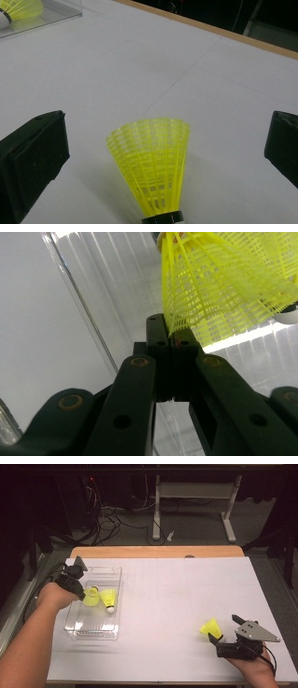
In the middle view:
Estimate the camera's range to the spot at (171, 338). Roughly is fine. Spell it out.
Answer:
ninety-six millimetres
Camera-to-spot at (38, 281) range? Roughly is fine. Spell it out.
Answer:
one hundred forty-five millimetres
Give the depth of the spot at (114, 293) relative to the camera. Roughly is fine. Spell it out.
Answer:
one hundred fifty millimetres
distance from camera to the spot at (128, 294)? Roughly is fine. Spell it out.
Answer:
one hundred fifty-one millimetres
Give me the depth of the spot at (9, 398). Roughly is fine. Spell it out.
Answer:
one hundred sixty-five millimetres
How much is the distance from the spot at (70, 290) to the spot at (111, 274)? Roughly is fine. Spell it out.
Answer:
thirty-two millimetres
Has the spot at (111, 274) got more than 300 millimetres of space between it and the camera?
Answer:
no
